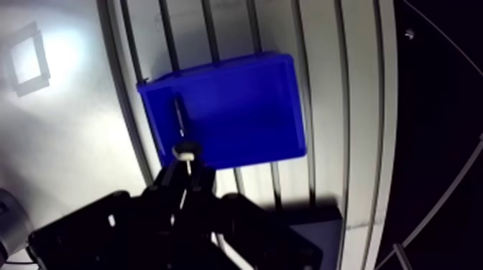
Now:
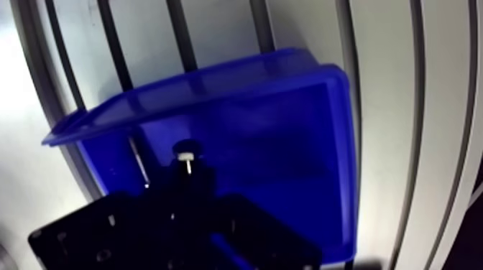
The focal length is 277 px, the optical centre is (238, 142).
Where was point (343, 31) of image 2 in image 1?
[299, 41]
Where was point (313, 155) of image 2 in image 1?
[283, 110]
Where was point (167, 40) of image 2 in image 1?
[204, 42]
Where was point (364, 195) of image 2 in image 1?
[316, 139]
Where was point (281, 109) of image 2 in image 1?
[264, 82]
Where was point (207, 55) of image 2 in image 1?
[225, 51]
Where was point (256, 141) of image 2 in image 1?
[250, 101]
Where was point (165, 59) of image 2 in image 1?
[201, 53]
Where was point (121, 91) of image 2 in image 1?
[171, 70]
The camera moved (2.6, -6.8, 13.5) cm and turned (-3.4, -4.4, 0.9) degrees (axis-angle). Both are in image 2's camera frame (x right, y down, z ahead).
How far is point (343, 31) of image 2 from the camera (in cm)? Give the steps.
In image 1: (299, 41)
Lens distortion: too large to triangulate
Estimated depth ≈ 15.2 cm
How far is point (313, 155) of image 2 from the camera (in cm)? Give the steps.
In image 1: (283, 110)
Lens distortion: small
With the camera's turn undone = (283, 110) rotated by (3.4, 4.4, -0.9) degrees = (305, 92)
Parallax in y = 92 - 155 = -63 px
Pixels from centre = 92 - 142 = -50 px
Depth = (focal length · move down - pixels from centre · move ahead) / parallax = (277 · (-6.8) - (-50) · 13.5) / (-63) = (-1883.6 - (-675)) / (-63) = -1208.6 / (-63) = 19.2 cm
